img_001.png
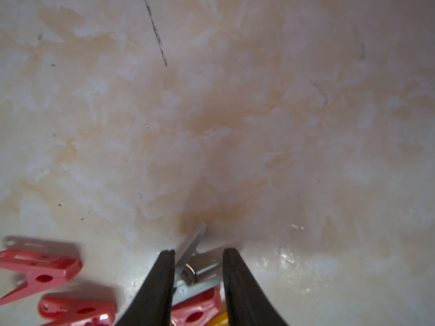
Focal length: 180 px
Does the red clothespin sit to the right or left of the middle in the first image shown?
Left
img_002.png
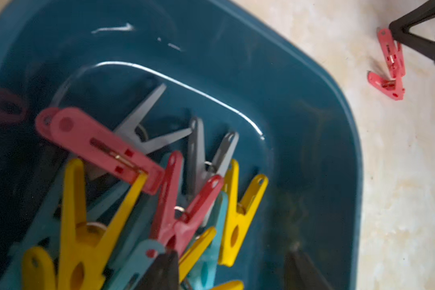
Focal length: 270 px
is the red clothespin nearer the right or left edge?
Left
